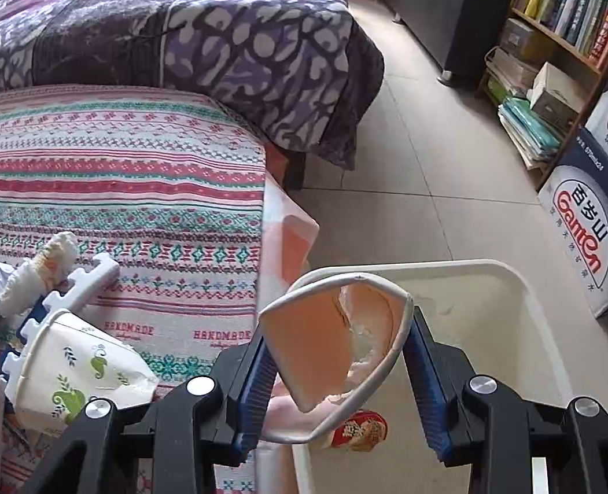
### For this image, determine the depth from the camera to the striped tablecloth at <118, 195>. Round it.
Approximately 30 cm.

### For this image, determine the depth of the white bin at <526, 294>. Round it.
Approximately 28 cm.

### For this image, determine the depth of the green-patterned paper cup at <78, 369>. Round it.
Approximately 17 cm.

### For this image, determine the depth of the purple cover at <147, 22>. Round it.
Approximately 42 cm.

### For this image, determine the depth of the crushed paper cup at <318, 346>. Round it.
Approximately 10 cm.

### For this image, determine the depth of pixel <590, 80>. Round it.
Approximately 63 cm.

